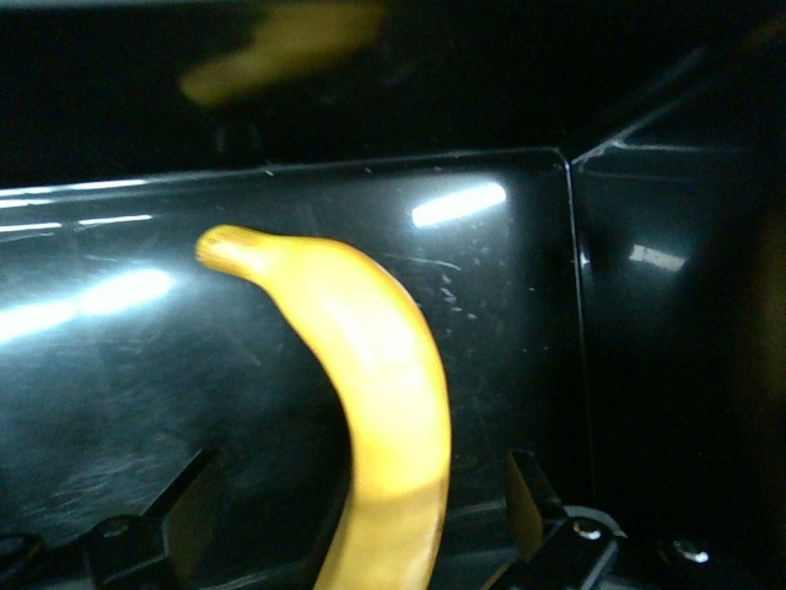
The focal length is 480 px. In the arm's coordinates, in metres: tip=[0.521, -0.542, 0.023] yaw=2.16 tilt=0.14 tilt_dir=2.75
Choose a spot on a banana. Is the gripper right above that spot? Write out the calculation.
Banana: at (353, 314)
Spot straight below the gripper: (367, 480)
Offset right in the picture ≈ -0.004 m
Offset up in the picture ≈ 0.058 m
Picture right, in the arm's axes = (cos(yaw), sin(yaw)) = (cos(2.16), sin(2.16)) = (-0.556, 0.831)
Picture up, in the arm's axes = (-sin(yaw), cos(yaw)) = (-0.831, -0.556)
Move = offset right × picture right + offset up × picture up = -0.004 × (-0.556, 0.831) + 0.058 × (-0.831, -0.556) = (-0.046, -0.036) m
Target = tip + move = (0.521, -0.542) + (-0.046, -0.036) = (0.475, -0.578) m
Distance to move = √((-0.046)² + (-0.036)²) = 0.058 m
Lined up (within 0.02 m)? 0.058 ≥ 0.02, so no
